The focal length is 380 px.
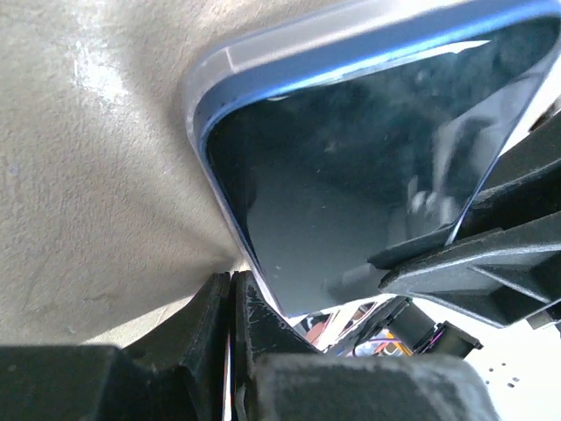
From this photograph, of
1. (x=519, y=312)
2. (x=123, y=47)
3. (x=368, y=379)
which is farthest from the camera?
(x=519, y=312)

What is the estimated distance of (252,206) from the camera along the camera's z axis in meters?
0.10

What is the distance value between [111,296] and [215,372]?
0.129ft

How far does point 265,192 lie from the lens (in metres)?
0.10

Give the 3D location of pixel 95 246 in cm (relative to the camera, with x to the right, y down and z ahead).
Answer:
(-4.6, 0.9, 9.0)

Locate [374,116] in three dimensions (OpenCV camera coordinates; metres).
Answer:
(0.021, -0.022, 0.089)

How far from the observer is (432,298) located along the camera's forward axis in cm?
17.1

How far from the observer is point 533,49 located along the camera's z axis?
0.09 m

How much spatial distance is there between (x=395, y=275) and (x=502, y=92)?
3.22 inches

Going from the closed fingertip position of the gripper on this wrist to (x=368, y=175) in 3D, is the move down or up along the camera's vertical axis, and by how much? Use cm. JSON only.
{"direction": "up", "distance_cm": 3.6}

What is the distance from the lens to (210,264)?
5.37 inches

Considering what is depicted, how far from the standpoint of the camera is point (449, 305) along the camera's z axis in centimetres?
17.5

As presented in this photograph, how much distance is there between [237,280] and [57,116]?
0.269ft

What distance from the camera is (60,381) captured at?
3.0 centimetres

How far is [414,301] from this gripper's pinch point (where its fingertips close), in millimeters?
575

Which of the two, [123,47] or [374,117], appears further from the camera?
[374,117]

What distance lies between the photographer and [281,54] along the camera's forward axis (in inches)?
3.12

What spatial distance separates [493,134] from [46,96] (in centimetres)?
10.8

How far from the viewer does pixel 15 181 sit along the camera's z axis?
65 mm

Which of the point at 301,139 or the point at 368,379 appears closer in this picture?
the point at 368,379

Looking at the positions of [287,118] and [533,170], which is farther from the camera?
[533,170]

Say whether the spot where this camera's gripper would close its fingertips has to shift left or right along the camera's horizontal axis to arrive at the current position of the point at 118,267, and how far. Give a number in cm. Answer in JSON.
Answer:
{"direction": "left", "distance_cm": 2.6}

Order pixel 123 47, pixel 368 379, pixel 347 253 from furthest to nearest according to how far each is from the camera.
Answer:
pixel 347 253, pixel 123 47, pixel 368 379

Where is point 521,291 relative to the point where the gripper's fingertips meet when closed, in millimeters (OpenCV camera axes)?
(123, 9, 23)

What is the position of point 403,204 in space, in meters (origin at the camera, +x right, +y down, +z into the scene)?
(0.039, -0.002, 0.125)

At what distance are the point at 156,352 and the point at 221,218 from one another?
0.06 meters

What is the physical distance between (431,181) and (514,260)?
0.245ft
